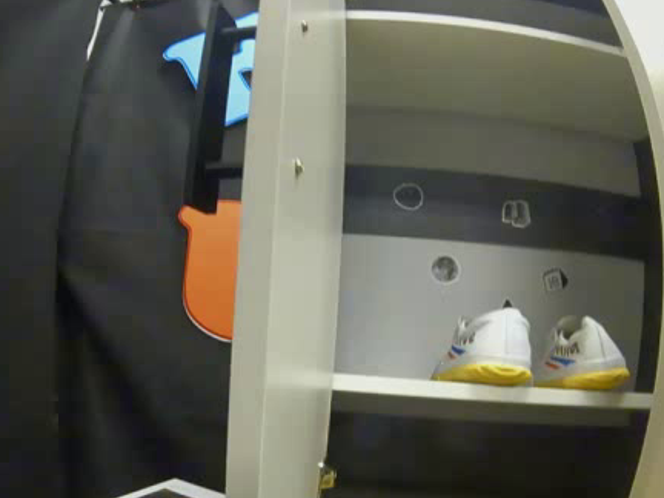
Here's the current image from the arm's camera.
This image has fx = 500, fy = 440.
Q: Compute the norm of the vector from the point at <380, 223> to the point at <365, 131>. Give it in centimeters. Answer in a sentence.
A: The Euclidean distance from the point at <380, 223> to the point at <365, 131> measures 16.5 centimeters.
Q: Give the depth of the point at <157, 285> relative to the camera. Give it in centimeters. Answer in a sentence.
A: In camera coordinates, the point at <157, 285> has a depth of 84.0 centimeters.
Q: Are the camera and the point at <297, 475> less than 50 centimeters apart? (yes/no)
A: yes
